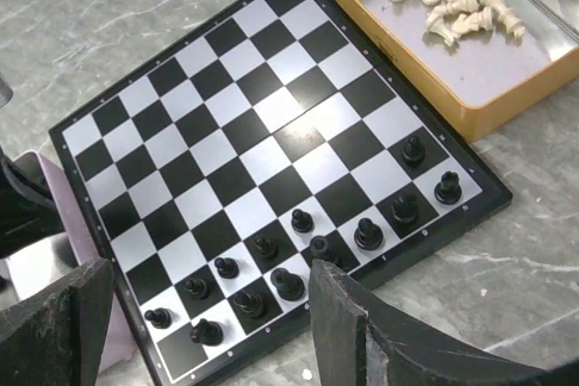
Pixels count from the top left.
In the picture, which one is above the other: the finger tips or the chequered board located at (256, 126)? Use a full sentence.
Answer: In the picture, the chequered board located at (256, 126) is above the finger tips.
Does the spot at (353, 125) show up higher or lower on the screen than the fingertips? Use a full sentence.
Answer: In the photo, the spot at (353, 125) appears higher than the fingertips.
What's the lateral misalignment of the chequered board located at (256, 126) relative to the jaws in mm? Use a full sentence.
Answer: Laterally, the chequered board located at (256, 126) lies away from the gripper tips by 27 mm to the right.
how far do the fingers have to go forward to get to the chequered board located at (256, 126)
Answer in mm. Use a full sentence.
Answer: The chequered board located at (256, 126) lies ahead of the gripper tips, along the gripper axis, by 240 mm.
